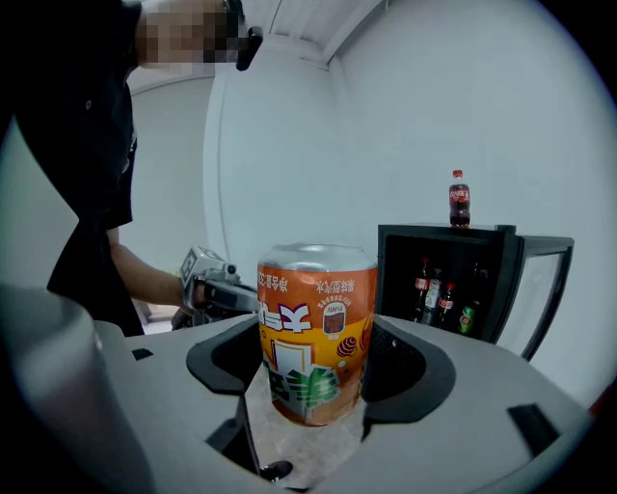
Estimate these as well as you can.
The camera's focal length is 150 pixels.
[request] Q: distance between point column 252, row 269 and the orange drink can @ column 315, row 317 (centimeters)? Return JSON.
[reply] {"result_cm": 95.3}
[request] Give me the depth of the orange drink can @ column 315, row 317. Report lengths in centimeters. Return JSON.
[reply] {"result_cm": 5.6}
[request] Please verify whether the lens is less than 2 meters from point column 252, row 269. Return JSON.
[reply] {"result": true}
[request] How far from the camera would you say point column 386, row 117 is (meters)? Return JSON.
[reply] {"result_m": 0.697}
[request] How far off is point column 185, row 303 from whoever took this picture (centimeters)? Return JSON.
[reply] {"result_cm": 19.9}
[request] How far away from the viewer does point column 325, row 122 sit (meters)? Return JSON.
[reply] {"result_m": 0.983}
